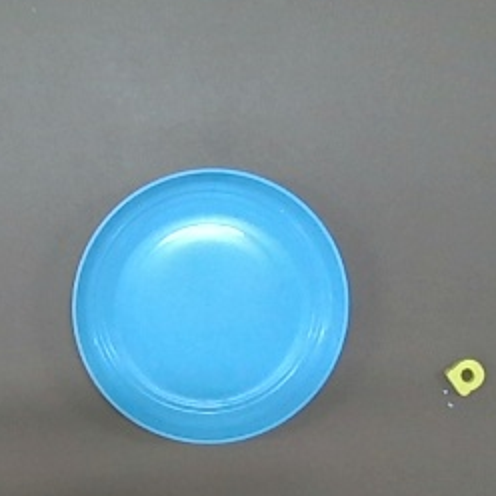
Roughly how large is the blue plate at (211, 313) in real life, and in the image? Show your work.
Physical size ≈ 19.7 cm
Opposite edges: (210, 169), (210, 443)
Size in the image = 443 - 169 = 274 px
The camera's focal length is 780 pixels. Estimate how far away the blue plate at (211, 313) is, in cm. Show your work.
Distance from the camera = focal length · physical size / size in the image = 780 · 19.7 / 274 = 56.1 cm
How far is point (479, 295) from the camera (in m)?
0.581
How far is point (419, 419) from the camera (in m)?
0.597
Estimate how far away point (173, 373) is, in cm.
57.8
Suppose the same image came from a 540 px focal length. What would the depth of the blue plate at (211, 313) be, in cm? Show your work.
Distance from the camera = focal length · physical size / size in the image = 540 · 19.7 / 274 = 38.8 cm
